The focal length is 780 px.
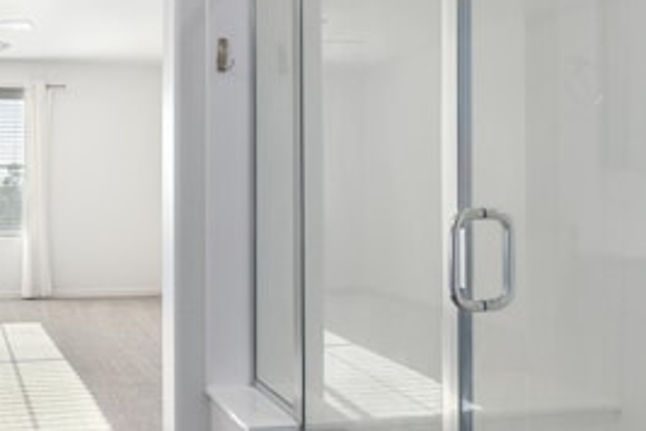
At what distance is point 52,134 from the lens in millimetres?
7741

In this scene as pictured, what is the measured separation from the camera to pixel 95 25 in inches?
238

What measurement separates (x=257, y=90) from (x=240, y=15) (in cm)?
25

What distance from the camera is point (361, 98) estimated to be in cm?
192

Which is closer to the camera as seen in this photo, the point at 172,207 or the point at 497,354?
the point at 497,354

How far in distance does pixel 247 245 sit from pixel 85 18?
3.94 m

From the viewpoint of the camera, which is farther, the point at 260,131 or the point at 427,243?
the point at 260,131

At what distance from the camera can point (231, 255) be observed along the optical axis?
8.29 feet

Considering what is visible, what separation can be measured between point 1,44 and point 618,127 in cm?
557

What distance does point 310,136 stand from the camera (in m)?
2.19

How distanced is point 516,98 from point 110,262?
717 cm

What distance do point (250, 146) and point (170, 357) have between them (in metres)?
0.73

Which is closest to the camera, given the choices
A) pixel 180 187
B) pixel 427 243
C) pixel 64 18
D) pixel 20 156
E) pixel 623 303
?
pixel 623 303

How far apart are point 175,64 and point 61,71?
5.86 m

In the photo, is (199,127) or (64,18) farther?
(64,18)

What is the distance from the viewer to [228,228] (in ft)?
8.27

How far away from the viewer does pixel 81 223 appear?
7.97 metres

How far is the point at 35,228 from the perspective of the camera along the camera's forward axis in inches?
299

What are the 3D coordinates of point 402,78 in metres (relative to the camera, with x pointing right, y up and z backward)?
(0.16, 0.30, -1.74)

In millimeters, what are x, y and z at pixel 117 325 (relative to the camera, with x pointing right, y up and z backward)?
(-1713, -911, -6294)

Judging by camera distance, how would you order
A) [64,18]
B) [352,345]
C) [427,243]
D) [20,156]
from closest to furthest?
[427,243], [352,345], [64,18], [20,156]

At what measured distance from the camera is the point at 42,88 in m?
7.57

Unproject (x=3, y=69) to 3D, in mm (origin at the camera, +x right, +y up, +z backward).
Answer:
(-3278, 1505, -7493)
